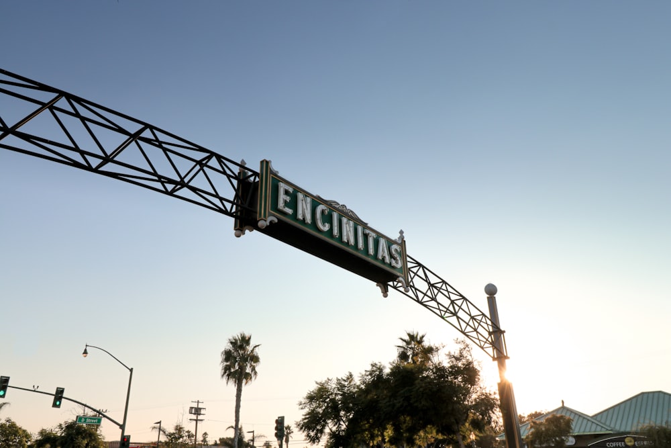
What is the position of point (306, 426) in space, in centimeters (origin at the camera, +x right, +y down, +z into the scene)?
(-238, 1688, 4162)

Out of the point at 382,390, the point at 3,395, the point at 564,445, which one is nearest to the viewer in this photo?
the point at 3,395

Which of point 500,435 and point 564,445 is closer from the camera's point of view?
point 564,445

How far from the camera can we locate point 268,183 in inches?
486

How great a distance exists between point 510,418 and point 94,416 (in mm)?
30111

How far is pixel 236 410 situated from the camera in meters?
46.4

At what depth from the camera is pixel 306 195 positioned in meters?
13.5

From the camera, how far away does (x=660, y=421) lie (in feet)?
170

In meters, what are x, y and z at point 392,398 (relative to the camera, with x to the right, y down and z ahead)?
(3.80, 11.70, 33.41)

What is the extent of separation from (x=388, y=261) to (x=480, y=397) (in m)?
19.1

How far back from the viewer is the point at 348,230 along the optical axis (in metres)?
14.6

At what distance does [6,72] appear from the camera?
29.6 ft

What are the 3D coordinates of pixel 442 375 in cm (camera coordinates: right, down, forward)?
(675, 952, 3139)

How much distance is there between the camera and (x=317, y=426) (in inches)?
1623

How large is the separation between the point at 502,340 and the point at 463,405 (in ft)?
35.8

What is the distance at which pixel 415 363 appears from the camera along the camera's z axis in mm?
35344

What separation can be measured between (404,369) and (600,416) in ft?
121

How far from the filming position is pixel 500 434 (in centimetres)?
6094

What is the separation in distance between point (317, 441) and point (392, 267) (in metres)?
30.3

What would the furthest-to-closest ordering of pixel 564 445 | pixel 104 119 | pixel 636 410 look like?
1. pixel 636 410
2. pixel 564 445
3. pixel 104 119

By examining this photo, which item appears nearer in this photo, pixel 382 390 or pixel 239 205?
pixel 239 205

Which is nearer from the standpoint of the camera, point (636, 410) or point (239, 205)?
point (239, 205)

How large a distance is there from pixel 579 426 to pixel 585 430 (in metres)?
1.07
